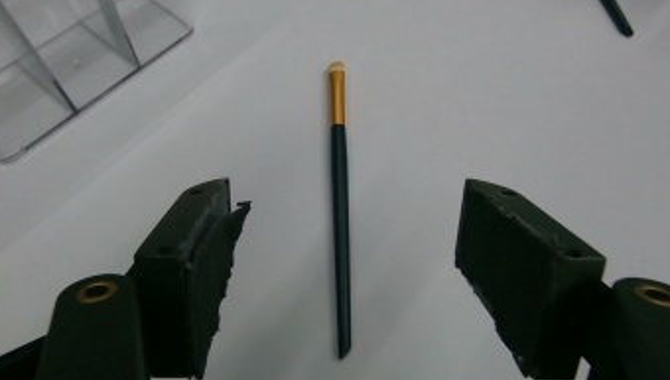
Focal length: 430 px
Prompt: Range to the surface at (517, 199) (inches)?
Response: approximately 3.6 in

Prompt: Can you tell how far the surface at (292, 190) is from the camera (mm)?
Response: approximately 208 mm

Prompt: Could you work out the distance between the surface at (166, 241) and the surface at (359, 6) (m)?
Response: approximately 0.238 m

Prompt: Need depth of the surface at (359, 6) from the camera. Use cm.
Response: approximately 27.0 cm

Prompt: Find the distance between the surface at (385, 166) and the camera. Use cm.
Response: approximately 21.8 cm

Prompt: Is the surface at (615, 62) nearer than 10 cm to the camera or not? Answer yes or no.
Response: no

